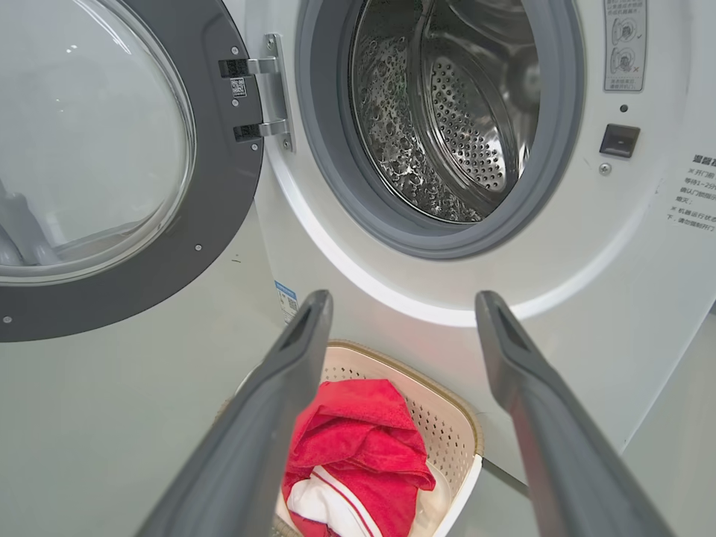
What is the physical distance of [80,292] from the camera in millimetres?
393

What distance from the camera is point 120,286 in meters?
0.414

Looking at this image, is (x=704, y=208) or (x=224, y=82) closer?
(x=704, y=208)

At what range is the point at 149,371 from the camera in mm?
675

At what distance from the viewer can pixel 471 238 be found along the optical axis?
345mm

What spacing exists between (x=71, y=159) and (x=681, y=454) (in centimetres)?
82.5

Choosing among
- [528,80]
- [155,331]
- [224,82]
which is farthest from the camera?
[155,331]

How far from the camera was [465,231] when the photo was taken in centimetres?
35.0

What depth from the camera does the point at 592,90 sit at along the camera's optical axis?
23.9 cm

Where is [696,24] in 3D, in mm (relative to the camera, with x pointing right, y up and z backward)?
(180, 132, -179)

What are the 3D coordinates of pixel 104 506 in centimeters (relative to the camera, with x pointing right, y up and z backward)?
(-33.2, -31.0, -46.8)

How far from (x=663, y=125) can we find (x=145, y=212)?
0.458m

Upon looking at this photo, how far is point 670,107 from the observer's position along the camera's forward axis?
20.6cm

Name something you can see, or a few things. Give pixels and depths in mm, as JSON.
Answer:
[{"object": "door", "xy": [55, 179], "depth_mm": 345}]

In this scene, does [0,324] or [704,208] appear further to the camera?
[0,324]

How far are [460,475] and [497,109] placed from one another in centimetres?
57.4

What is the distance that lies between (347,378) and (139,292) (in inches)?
10.78

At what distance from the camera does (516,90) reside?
58.6cm
